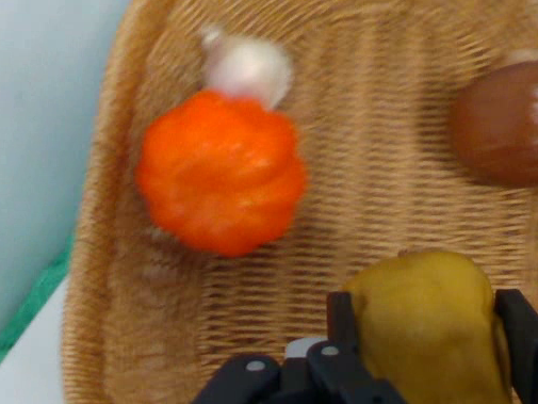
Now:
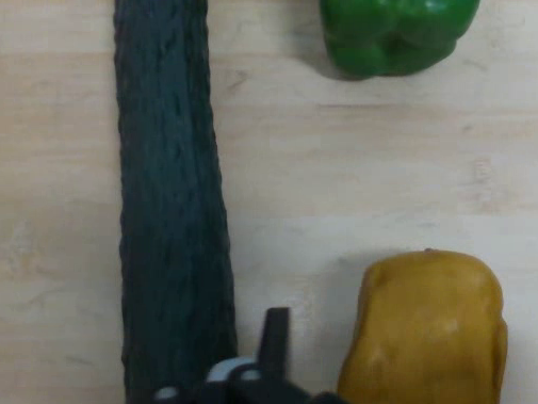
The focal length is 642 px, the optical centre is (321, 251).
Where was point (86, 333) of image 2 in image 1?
out of view
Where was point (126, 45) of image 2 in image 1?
out of view
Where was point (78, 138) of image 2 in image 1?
out of view
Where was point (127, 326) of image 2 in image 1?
out of view
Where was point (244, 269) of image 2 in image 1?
out of view
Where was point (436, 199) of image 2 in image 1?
out of view
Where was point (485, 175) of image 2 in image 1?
out of view
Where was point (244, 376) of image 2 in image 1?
on the gripper
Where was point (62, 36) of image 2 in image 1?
out of view
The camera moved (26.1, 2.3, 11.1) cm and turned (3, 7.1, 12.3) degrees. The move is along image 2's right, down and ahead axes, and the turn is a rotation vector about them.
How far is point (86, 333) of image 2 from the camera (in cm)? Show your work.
Same point in image 1: out of view, so can't triangulate
Estimated depth ~ 24.3 cm
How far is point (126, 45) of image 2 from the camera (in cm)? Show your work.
Same point in image 1: out of view, so can't triangulate
Estimated depth ~ 24.3 cm
